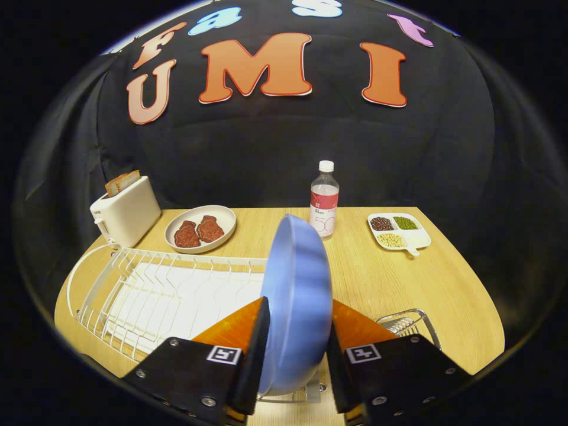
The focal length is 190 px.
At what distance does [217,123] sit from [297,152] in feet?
0.91

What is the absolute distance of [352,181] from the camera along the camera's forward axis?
0.59 metres

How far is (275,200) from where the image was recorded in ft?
2.15

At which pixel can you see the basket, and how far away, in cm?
(409,322), 20.6 cm

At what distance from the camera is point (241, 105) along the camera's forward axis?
0.49 m

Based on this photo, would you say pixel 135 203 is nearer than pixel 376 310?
No

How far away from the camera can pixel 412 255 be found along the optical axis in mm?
351

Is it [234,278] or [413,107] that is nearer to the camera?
[234,278]

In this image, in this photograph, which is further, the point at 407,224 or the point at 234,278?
the point at 407,224

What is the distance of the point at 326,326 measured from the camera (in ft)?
0.27

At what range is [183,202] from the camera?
0.70 m

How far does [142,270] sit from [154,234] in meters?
0.17

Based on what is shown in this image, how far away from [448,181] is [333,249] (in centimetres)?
54.9

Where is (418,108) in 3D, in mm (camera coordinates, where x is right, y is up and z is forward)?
(420, 393, 416)

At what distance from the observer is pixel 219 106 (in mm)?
493

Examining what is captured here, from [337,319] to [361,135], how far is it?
568 millimetres

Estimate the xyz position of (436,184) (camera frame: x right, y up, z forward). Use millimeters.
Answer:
(544, 127, 531)

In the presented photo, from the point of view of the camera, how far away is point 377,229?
0.43 m

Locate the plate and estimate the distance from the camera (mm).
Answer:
[295, 290], 90 mm

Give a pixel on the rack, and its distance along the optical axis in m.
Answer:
[145,296], 0.274 m
